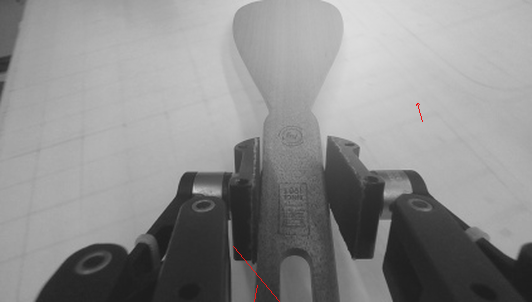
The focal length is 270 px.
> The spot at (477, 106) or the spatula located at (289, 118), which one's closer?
the spatula located at (289, 118)
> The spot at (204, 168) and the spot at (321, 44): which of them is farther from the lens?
the spot at (321, 44)
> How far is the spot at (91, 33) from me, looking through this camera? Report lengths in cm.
21.1 cm
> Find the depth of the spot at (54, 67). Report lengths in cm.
19.0 cm
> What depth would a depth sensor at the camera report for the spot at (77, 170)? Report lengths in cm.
14.2 cm
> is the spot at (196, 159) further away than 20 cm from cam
no
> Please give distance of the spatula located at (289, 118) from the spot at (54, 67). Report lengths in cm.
18.1 cm
